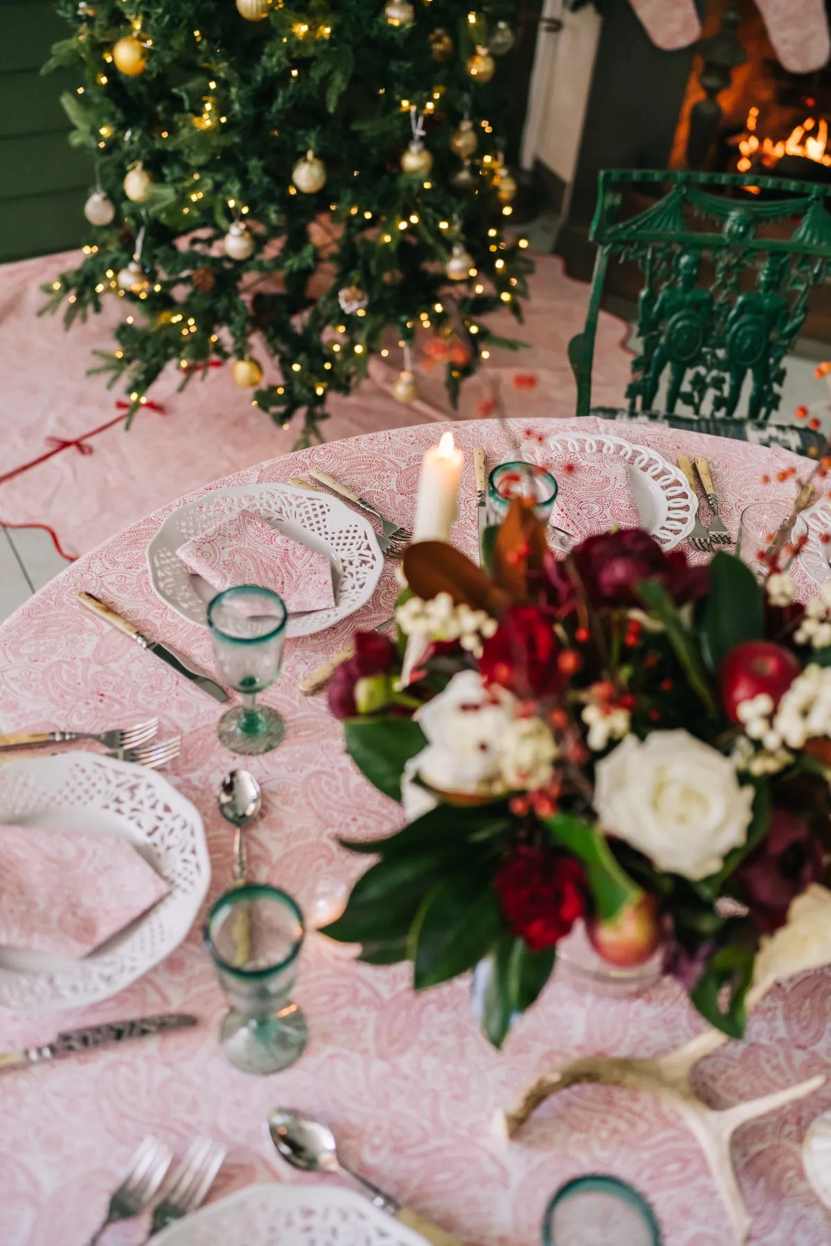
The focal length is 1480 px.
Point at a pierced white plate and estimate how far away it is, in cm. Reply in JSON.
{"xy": [291, 521], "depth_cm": 166.0}
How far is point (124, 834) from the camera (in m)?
1.341
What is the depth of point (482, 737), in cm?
103.3
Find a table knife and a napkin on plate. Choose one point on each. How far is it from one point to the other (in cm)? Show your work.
Table knife: at (154, 647), depth ≈ 151.4 cm
Napkin on plate: at (260, 562), depth ≈ 158.1 cm
Offset in the image plane ≈ 13.5 cm
Depth offset = 158.1 − 151.4 = 6.7 cm
Total distance = √(offset in the image plane² + depth offset²) = √(13.5² + 6.7²) = 15.1 cm
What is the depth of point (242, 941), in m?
1.189
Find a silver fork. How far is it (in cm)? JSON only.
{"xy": [386, 525], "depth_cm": 166.8}
